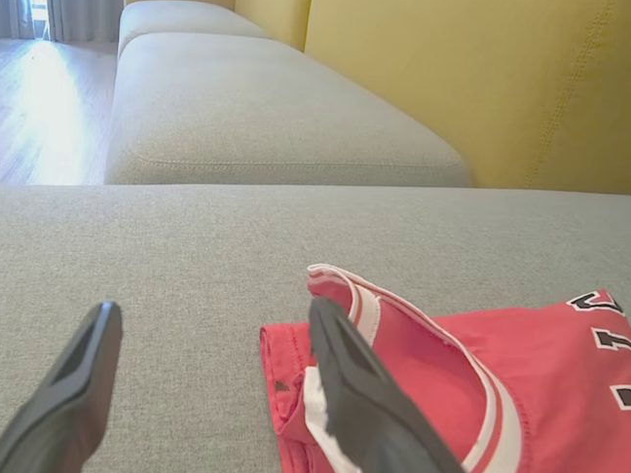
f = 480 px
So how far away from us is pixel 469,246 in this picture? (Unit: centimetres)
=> 42.5 cm.
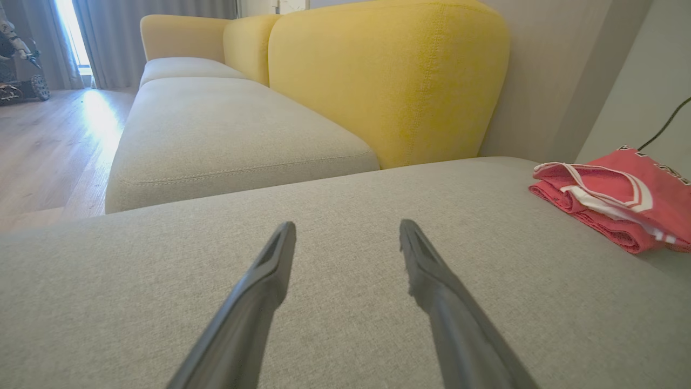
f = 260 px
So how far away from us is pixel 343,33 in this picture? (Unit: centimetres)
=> 77.7 cm.
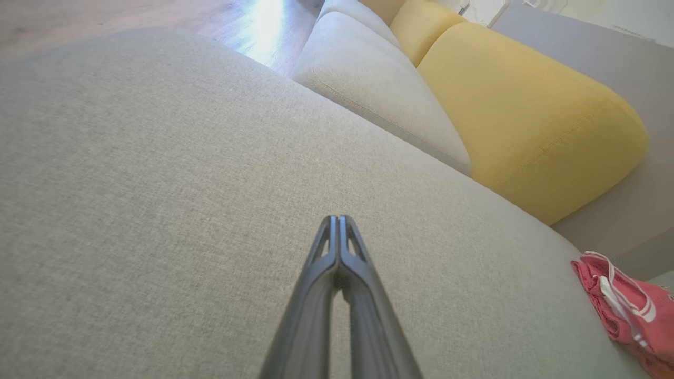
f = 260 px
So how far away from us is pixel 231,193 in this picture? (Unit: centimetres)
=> 20.4 cm.
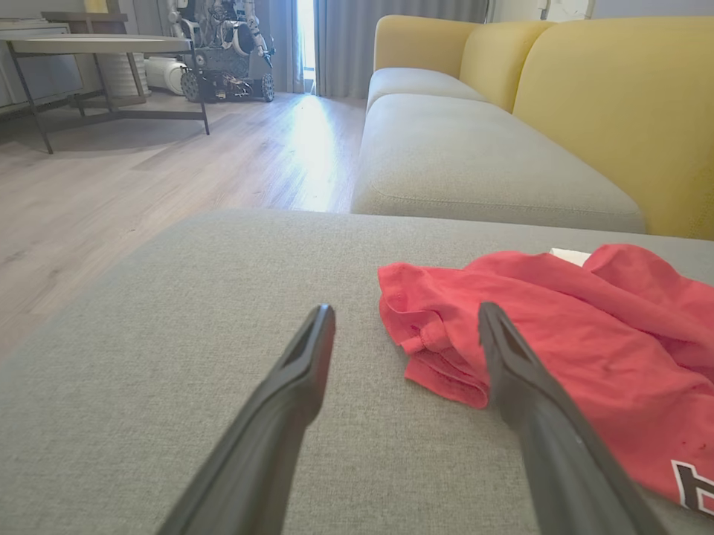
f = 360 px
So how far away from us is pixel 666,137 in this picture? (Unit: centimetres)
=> 63.5 cm.
